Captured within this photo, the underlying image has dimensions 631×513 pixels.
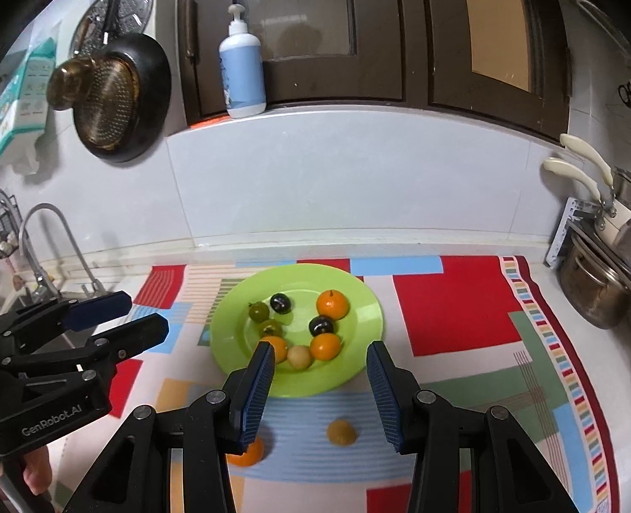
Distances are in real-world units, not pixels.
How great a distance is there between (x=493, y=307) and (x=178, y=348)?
0.47m

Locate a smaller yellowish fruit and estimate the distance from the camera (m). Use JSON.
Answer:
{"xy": [341, 432], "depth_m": 0.190}

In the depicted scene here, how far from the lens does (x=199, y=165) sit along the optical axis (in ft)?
1.16

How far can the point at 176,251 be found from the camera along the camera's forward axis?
432 millimetres

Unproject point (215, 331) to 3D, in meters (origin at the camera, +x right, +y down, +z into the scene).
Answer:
(-0.128, 0.093, 0.302)

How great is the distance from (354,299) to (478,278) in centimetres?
22.4

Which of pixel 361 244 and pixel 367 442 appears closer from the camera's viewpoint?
pixel 367 442

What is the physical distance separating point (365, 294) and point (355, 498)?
0.25 m

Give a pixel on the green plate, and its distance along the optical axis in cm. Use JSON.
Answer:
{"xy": [232, 325], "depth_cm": 31.7}

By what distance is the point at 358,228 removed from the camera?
411 mm

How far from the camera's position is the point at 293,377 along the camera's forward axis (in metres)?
0.25

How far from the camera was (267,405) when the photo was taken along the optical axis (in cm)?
23.6

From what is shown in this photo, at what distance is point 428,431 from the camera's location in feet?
0.18

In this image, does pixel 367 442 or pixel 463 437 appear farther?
pixel 367 442

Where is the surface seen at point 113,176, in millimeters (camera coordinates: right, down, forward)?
(-371, -156, 351)

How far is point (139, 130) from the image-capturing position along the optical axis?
0.927 feet

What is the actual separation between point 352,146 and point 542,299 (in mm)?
415

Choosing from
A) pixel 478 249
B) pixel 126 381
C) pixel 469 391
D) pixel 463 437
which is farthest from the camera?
pixel 478 249

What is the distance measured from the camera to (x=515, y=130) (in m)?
0.33
